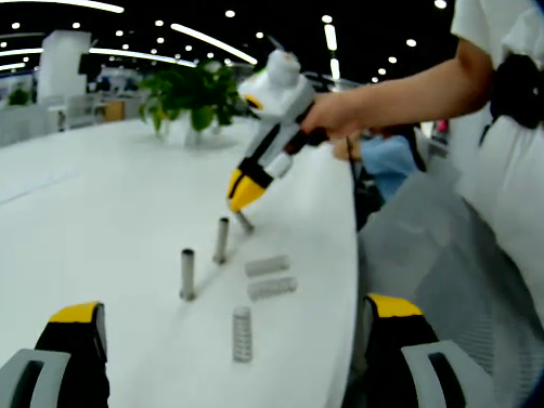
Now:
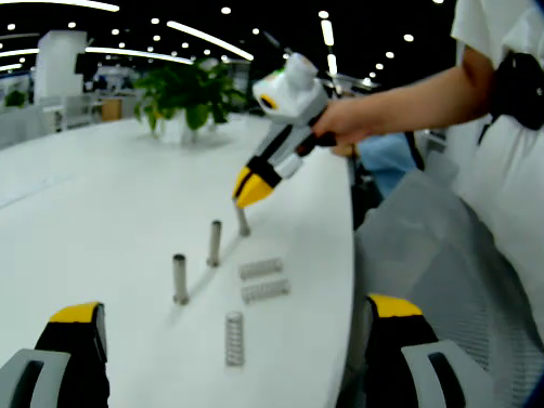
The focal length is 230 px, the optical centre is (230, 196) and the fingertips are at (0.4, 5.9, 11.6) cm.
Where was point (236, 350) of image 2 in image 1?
[244, 347]
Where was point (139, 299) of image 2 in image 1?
[144, 295]
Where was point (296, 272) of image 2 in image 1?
[302, 270]
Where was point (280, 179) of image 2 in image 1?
[271, 179]
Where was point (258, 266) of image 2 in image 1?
[265, 264]
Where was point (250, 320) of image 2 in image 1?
[258, 317]
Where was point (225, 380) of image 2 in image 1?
[232, 377]
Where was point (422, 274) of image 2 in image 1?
[425, 276]
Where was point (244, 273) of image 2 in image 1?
[250, 270]
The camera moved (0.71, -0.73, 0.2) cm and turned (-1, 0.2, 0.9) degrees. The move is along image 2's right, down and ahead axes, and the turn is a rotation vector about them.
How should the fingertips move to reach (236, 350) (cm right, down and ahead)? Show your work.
In image 1: (244, 347)
Lens distortion: too large to triangulate
Estimated depth ≈ 16.6 cm
Right of the camera ≈ 0.5 cm
Down from the camera ≈ 13.3 cm
Offset = (right, down, depth) − fingertips = (0.5, 13.3, 16.6) − (0.4, 5.9, 11.6) = (0.1, 7.4, 5.0) cm
Is that point where the fingertips would close? no
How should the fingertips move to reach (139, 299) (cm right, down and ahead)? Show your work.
In image 1: (144, 295)
Lens distortion: too large to triangulate
Estimated depth ≈ 20.2 cm
Right of the camera ≈ -9.2 cm
Down from the camera ≈ 10.3 cm
Offset = (right, down, depth) − fingertips = (-9.2, 10.3, 20.2) − (0.4, 5.9, 11.6) = (-9.6, 4.4, 8.6) cm
Is that point where the fingertips would close? no
